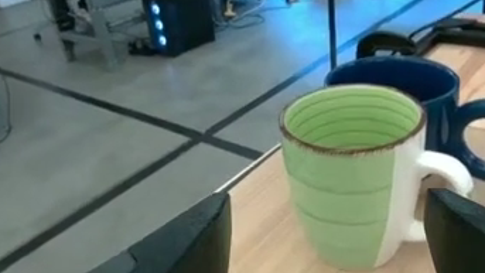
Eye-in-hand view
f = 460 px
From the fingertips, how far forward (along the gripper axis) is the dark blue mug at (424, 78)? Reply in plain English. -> Roughly 28.5 cm.
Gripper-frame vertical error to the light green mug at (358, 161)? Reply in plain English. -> It's 4.5 cm down in the gripper's frame.
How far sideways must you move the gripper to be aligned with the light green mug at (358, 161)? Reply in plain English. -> Just about 3.0 cm to the right.
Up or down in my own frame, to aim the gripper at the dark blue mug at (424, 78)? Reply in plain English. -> It's down in the gripper's frame.
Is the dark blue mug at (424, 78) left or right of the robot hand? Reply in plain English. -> From what I can see, right.
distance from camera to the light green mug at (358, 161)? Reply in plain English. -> I'd say 24.8 cm.
